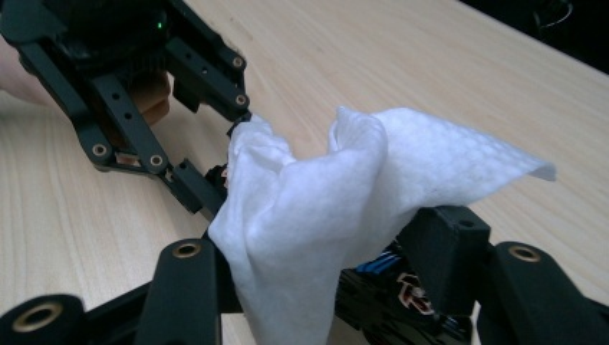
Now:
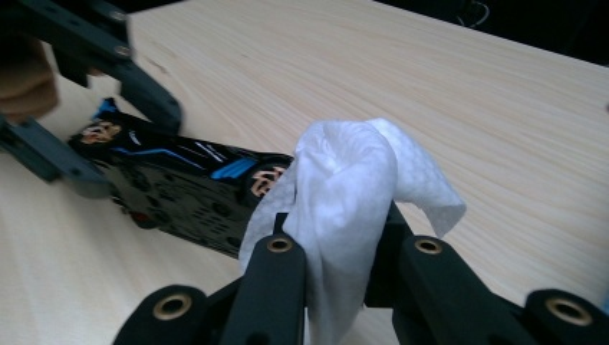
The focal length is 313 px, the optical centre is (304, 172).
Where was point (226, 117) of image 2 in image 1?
[300, 117]
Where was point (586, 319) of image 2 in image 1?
on the gripper
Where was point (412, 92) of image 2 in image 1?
[487, 121]
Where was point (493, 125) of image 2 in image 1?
[567, 174]
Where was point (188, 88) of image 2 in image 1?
[264, 78]
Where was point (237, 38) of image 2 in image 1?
[313, 26]
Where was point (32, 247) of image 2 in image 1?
[128, 222]
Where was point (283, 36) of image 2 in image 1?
[360, 32]
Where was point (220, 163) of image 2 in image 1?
moved
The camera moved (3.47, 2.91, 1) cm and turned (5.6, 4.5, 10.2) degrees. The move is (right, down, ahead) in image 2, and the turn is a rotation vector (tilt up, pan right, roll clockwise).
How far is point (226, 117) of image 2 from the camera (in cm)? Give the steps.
Match in image 1: (300, 117)
Lens distortion: small
Corrected for the turn = (300, 117) rotated by (-5.6, -4.5, -10.2) degrees = (269, 151)
Disparity in x = 269 - 226 = 43 px
Pixels from centre = 269 - 304 = -35 px
Depth = (focal length * move right - pixels from centre * move ahead) / disparity = (313 * 3.47 - (-35) * 1) / 43 = (1086.11 - (-35)) / 43 = 1121.11 / 43 = 26.1 cm
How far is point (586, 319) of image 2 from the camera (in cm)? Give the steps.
Match in image 1: it moves with the camera, so can't triangulate
Depth ~ 5.1 cm
